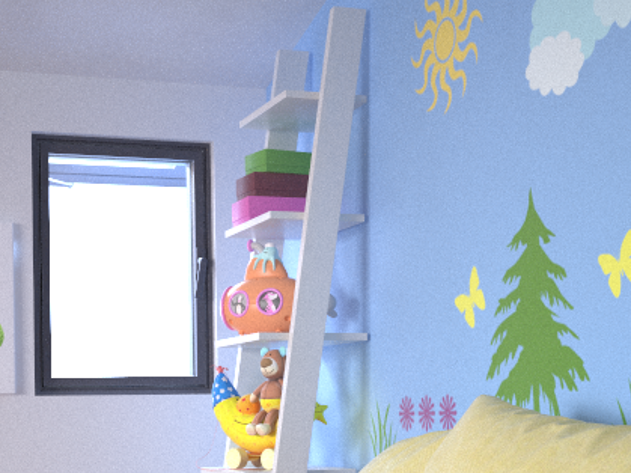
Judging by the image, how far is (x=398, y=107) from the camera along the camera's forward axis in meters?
2.93

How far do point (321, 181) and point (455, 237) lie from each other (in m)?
0.45

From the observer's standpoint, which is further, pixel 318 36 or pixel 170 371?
pixel 170 371

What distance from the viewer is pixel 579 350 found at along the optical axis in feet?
7.26

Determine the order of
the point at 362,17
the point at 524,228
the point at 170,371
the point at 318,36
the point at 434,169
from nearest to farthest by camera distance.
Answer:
the point at 524,228 < the point at 434,169 < the point at 362,17 < the point at 318,36 < the point at 170,371

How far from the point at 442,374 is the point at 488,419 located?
0.74 meters

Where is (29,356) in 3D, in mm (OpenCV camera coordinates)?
(-742, 309, 3428)

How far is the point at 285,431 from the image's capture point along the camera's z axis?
2886 mm

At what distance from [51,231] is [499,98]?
4.90 ft

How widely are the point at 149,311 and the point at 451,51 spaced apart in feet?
4.25

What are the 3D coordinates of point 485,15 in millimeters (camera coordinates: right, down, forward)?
(318, -408, 2572)

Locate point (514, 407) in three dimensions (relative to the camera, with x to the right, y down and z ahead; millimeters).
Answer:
(297, 255, 1982)

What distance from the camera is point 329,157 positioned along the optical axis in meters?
3.01

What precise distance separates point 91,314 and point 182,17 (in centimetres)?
82

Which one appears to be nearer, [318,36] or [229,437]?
[229,437]

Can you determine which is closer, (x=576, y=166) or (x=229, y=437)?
(x=576, y=166)

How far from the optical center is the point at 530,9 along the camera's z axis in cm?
241

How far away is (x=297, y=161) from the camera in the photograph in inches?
126

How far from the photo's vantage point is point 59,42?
11.2 feet

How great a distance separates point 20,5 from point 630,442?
6.71ft

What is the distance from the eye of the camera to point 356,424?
3081mm

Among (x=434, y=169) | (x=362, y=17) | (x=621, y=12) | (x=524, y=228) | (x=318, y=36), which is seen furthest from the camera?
(x=318, y=36)

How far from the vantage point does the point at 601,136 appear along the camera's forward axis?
7.16ft
